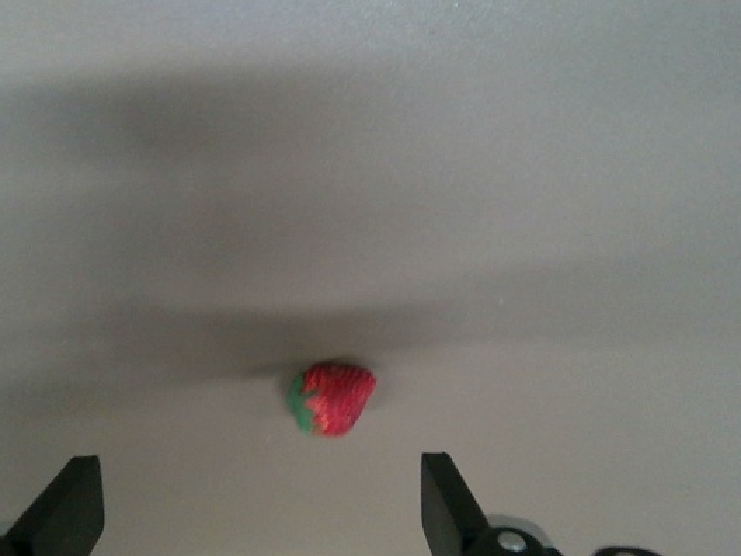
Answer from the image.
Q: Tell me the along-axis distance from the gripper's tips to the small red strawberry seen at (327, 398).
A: 73 mm from the fingertips.
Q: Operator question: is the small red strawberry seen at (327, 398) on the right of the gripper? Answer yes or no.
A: Yes.
